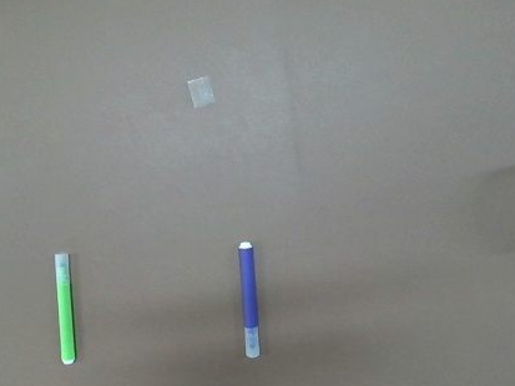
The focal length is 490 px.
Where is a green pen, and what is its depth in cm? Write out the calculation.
Position in the image: (61, 259)
Endpoints: (61, 253), (69, 363)
Size in the image = sqrt((69 - 61)^2 + (363 - 253)^2) = 110 px
True size ≈ 13.3 cm
Depth = focal length * true size / size in the image = 490 * 13.3 / 110 = 59.2 cm
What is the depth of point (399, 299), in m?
0.540
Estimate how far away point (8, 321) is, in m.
0.579
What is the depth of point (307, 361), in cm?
55.7
